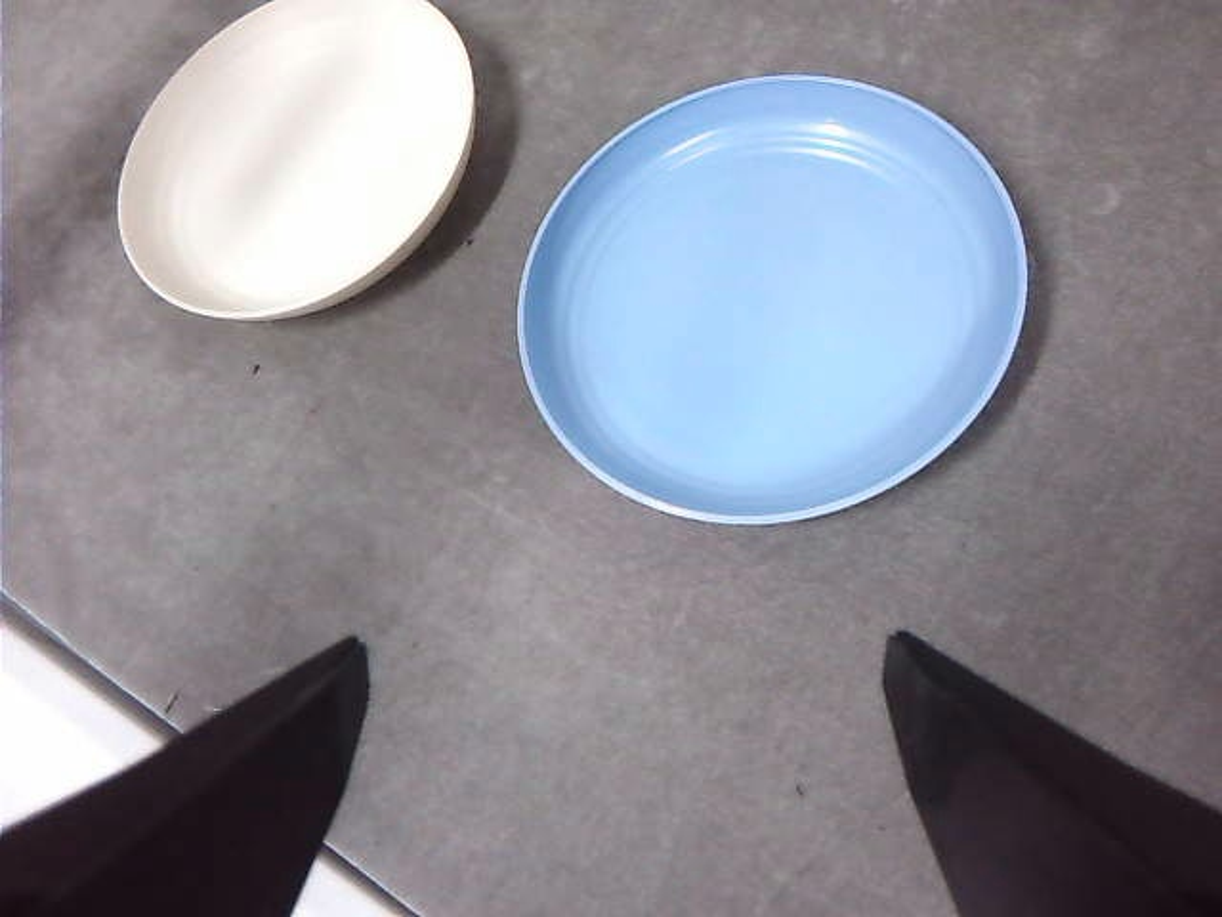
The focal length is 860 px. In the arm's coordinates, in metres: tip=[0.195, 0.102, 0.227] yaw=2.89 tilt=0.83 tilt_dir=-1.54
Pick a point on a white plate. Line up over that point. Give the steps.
White plate: at (298, 157)
Spot straight below the gripper: (794, 769)
Gap right in the image ≈ -0.231 m
Gap up in the image ≈ 0.302 m
Image right, in the arm's axes = (cos(yaw), sin(yaw)) = (cos(2.89), sin(2.89)) = (-0.969, 0.249)
Image up, in the arm's axes = (-sin(yaw), cos(yaw)) = (-0.249, -0.969)
Move = gap right × image right + gap up × image up = -0.231 × (-0.969, 0.249) + 0.302 × (-0.249, -0.969) = (0.149, -0.350) m
Target = tip + move = (0.195, 0.102) + (0.149, -0.350) = (0.344, -0.248) m
Length of the move = √(0.149² + (-0.350)²) = 0.380 m
Lined up before the move (within 0.02 m)? 0.380 ≥ 0.02, so no
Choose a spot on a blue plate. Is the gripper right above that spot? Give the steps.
Blue plate: at (774, 285)
Spot straight below the gripper: (794, 769)
Gap right in the image ≈ 0.008 m (measured in the arm's xy plane; from this camera angle, the point appears left of the landing spot)
Gap up in the image ≈ 0.191 m
Image right, in the arm's axes = (cos(yaw), sin(yaw)) = (cos(2.89), sin(2.89)) = (-0.969, 0.249)
Image up, in the arm's axes = (-sin(yaw), cos(yaw)) = (-0.249, -0.969)
Move = gap right × image right + gap up × image up = 0.008 × (-0.969, 0.249) + 0.191 × (-0.249, -0.969) = (-0.055, -0.183) m
Target = tip + move = (0.195, 0.102) + (-0.055, -0.183) = (0.140, -0.081) m
Length of the move = √((-0.055)² + (-0.183)²) = 0.191 m
Lined up (within 0.02 m)? 0.191 ≥ 0.02, so no
